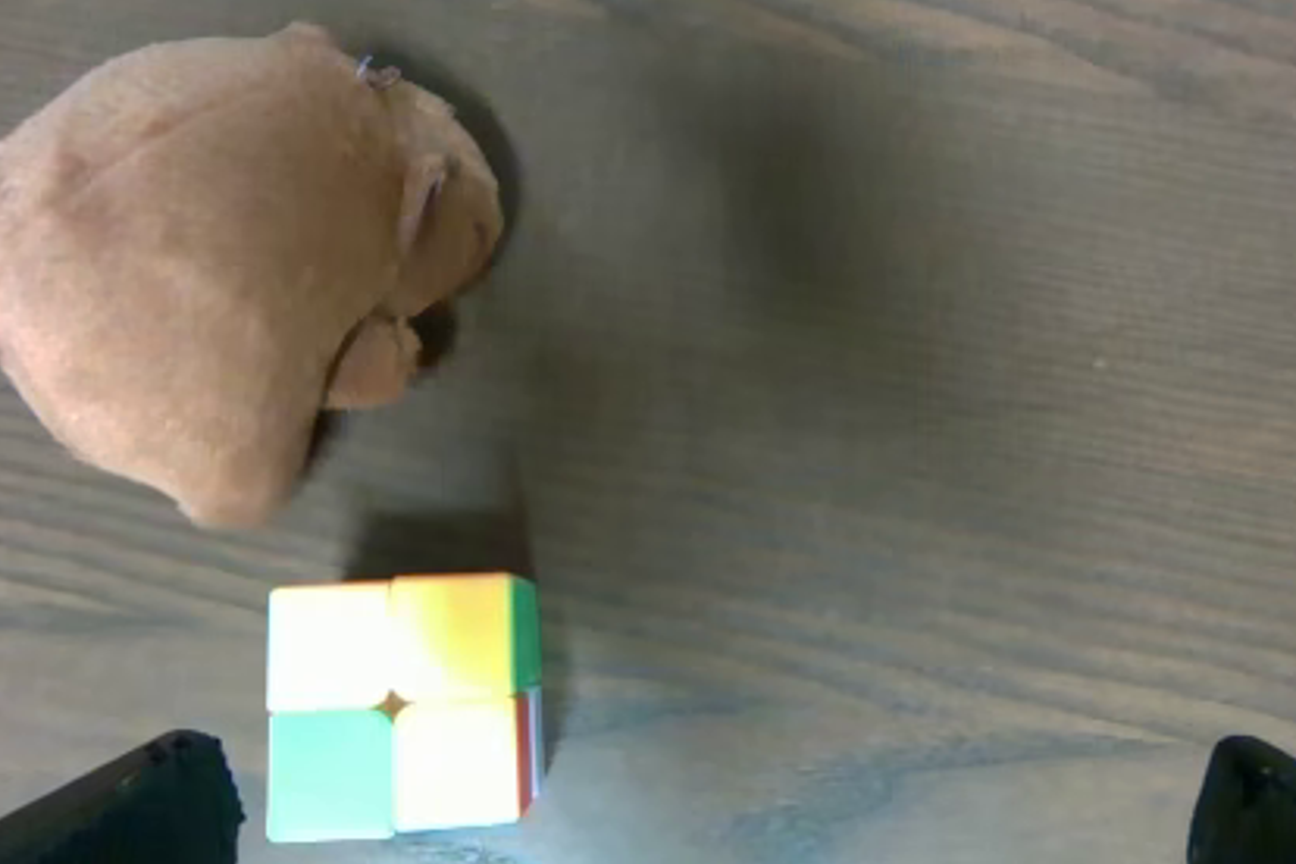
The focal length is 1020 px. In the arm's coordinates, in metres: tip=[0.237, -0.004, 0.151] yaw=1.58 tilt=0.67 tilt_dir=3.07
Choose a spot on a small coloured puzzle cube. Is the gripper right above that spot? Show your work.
Small coloured puzzle cube: pixel (402, 658)
Going straight down, the gripper lands at: (650, 705)
Gap right in the picture ≈ -0.051 m
Gap up in the picture ≈ 0.010 m
Picture right, in the arm's axes = (cos(yaw), sin(yaw)) = (cos(1.58), sin(1.58)) = (-0.009, 1.000)
Picture up, in the arm's axes = (-sin(yaw), cos(yaw)) = (-1.000, -0.009)
Move = gap right * picture right + gap up * picture up = -0.051 * (-0.009, 1.000) + 0.010 * (-1.000, -0.009) = (-0.010, -0.051) m
New position = tip + move = (0.237, -0.004) + (-0.010, -0.051) = (0.227, -0.055) m
Distance to move = sqrt((-0.010)^2 + (-0.051)^2) = 0.052 m
Lined up (within 0.02 m)? 0.052 >= 0.02, so no
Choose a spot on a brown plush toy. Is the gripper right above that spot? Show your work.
Brown plush toy: pixel (201, 239)
Going straight down, the gripper lands at: (650, 705)
Gap right in the picture ≈ -0.086 m
Gap up in the picture ≈ 0.085 m
Picture right, in the arm's axes = (cos(yaw), sin(yaw)) = (cos(1.58), sin(1.58)) = (-0.009, 1.000)
Picture up, in the arm's axes = (-sin(yaw), cos(yaw)) = (-1.000, -0.009)
Move = gap right * picture right + gap up * picture up = -0.086 * (-0.009, 1.000) + 0.085 * (-1.000, -0.009) = (-0.084, -0.087) m
New position = tip + move = (0.237, -0.004) + (-0.084, -0.087) = (0.153, -0.091) m
Distance to move = sqrt((-0.084)^2 + (-0.087)^2) = 0.121 m
Lined up (within 0.02 m)? 0.121 >= 0.02, so no
